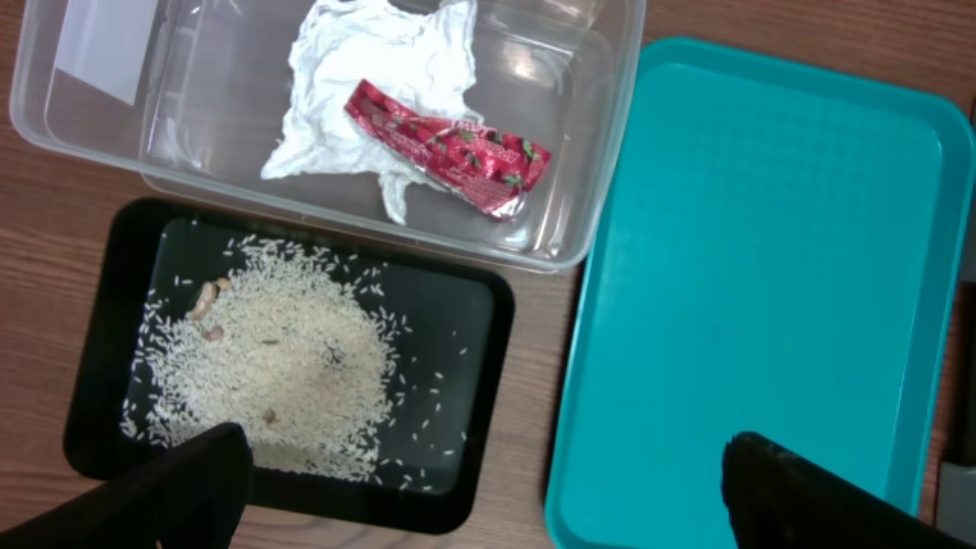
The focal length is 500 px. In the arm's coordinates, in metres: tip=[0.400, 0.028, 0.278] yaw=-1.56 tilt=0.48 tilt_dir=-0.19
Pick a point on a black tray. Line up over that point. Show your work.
Black tray: at (455, 299)
Where the gripper would land: (448, 325)
Error right in the picture ≈ 0.004 m
Error up in the picture ≈ 0.020 m
Picture right, in the arm's axes = (cos(yaw), sin(yaw)) = (cos(-1.56), sin(-1.56)) = (0.011, -1.000)
Picture up, in the arm's axes = (-sin(yaw), cos(yaw)) = (1.000, 0.011)
Move = error right × picture right + error up × picture up = 0.004 × (0.011, -1.000) + 0.020 × (1.000, 0.011) = (0.020, -0.004) m
Goal = tip + move = (0.400, 0.028) + (0.020, -0.004) = (0.420, 0.024) m
Length of the move = √(0.020² + (-0.004)²) = 0.02040 m
Lined up already (within 0.02 m)? 0.02040 ≥ 0.02, so no
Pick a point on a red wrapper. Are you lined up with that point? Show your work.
Red wrapper: at (490, 165)
Where the gripper would land: (448, 325)
Error right in the picture ≈ 0.025 m
Error up in the picture ≈ 0.113 m
Picture right, in the arm's axes = (cos(yaw), sin(yaw)) = (cos(-1.56), sin(-1.56)) = (0.011, -1.000)
Picture up, in the arm's axes = (-sin(yaw), cos(yaw)) = (1.000, 0.011)
Move = error right × picture right + error up × picture up = 0.025 × (0.011, -1.000) + 0.113 × (1.000, 0.011) = (0.113, -0.024) m
Goal = tip + move = (0.400, 0.028) + (0.113, -0.024) = (0.513, 0.004) m
Length of the move = √(0.113² + (-0.024)²) = 0.116 m
Lined up (within 0.02 m)? 0.116 ≥ 0.02, so no
